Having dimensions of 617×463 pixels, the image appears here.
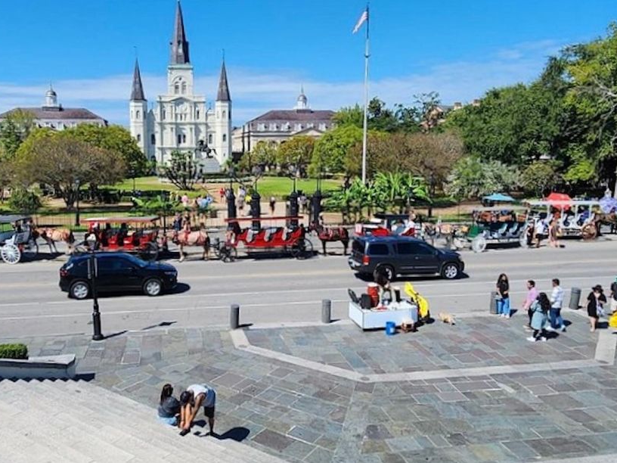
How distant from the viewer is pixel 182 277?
71.3 feet

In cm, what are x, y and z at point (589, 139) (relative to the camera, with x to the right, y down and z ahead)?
(2309, -755, 4771)

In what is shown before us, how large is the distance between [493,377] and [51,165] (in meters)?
38.4

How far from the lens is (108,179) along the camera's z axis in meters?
46.4

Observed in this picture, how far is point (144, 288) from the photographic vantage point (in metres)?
18.6

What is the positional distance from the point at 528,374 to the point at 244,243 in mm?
15156

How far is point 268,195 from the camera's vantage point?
58780mm

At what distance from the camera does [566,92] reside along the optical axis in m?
50.4

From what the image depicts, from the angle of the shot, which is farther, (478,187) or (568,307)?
(478,187)

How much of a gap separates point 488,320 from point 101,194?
4567cm

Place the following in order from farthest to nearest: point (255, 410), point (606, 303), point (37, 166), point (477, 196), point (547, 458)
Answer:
1. point (477, 196)
2. point (37, 166)
3. point (606, 303)
4. point (255, 410)
5. point (547, 458)

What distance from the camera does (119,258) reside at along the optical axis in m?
18.5

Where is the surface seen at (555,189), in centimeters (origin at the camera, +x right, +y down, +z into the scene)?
(2386, -406, 5610)

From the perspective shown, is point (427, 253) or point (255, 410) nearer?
point (255, 410)

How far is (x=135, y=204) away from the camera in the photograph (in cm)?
4183

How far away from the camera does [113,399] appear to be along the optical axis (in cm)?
1057

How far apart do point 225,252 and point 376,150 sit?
30481 millimetres

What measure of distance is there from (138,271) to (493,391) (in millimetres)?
11727

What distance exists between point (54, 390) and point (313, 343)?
573 cm

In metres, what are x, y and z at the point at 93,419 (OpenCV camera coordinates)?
(-3.50, 3.06, 9.41)

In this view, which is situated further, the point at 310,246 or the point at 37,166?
the point at 37,166

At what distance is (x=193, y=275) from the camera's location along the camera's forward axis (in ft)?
72.3

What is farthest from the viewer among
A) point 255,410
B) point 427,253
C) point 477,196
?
point 477,196
